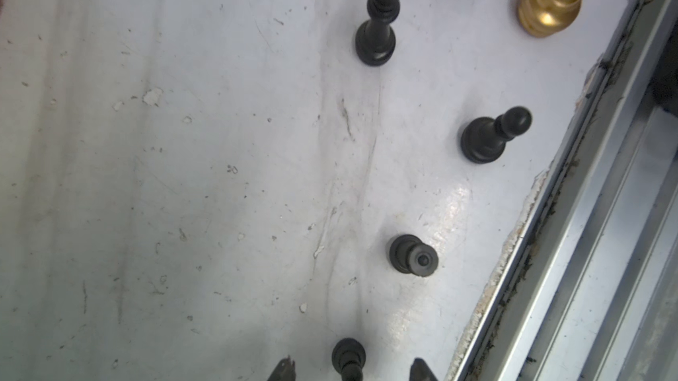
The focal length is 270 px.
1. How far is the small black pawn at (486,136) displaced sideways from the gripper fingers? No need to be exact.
6 centimeters right
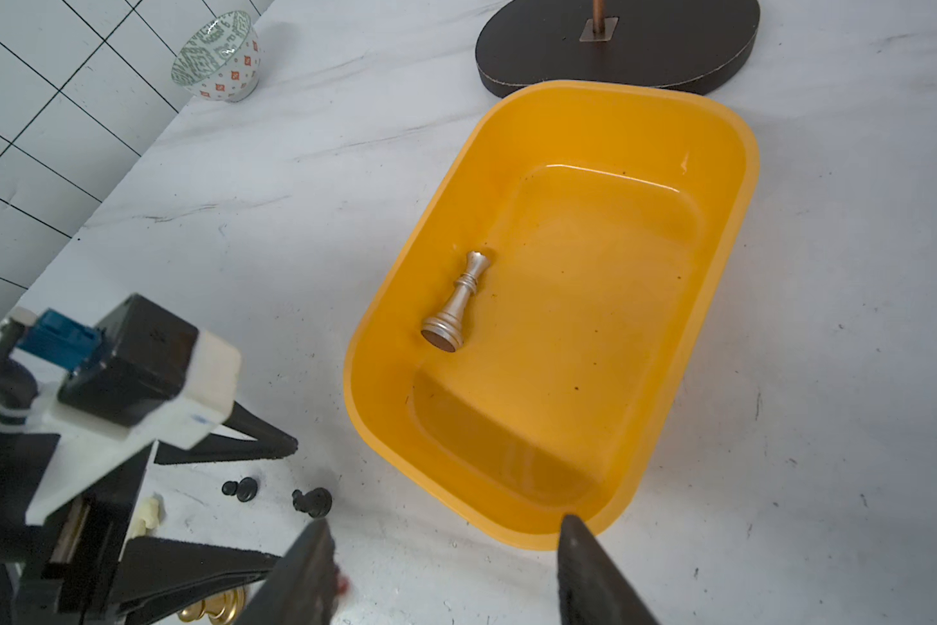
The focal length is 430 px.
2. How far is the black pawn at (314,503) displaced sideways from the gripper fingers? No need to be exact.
8 centimeters left
